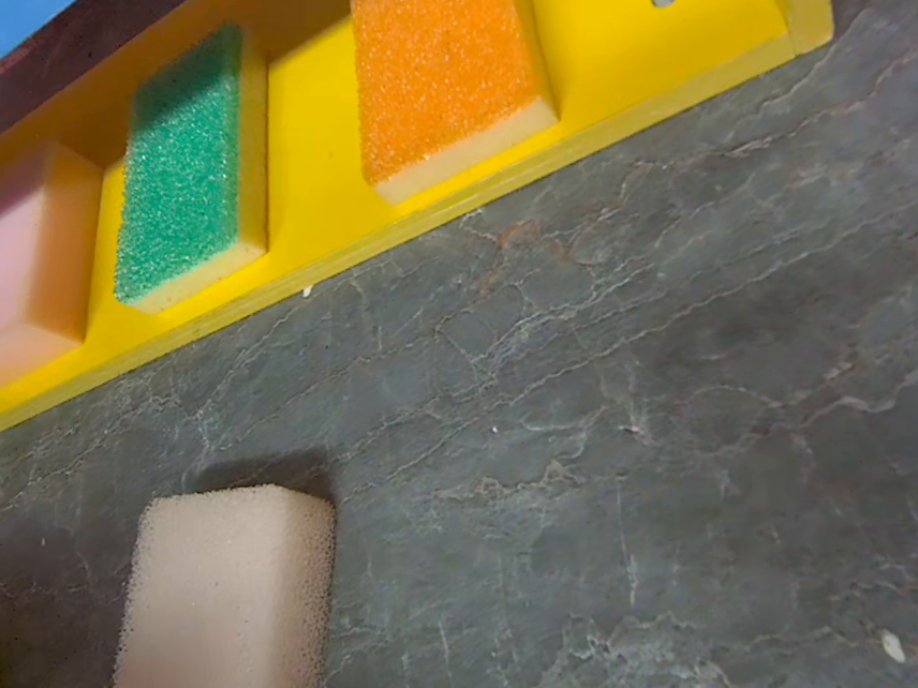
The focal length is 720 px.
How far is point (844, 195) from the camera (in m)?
0.205
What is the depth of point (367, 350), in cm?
27.3
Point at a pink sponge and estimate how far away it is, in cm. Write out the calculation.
Location: (14, 263)
Edge pixels: (3, 385), (45, 140)
Size in the image = sqrt((45 - 3)^2 + (385 - 140)^2) = 249 px
True size ≈ 11.6 cm
Distance = focal length * true size / size in the image = 720 * 11.6 / 249 = 33.5 cm
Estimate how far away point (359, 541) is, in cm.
24.7
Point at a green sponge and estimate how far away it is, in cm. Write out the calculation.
Location: (191, 166)
Edge pixels: (186, 298), (208, 37)
Size in the image = sqrt((208 - 186)^2 + (298 - 37)^2) = 262 px
True size ≈ 11.8 cm
Distance = focal length * true size / size in the image = 720 * 11.8 / 262 = 32.4 cm
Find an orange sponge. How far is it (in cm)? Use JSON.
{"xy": [443, 38], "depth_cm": 26.1}
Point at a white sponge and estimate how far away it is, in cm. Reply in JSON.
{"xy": [212, 681], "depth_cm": 22.3}
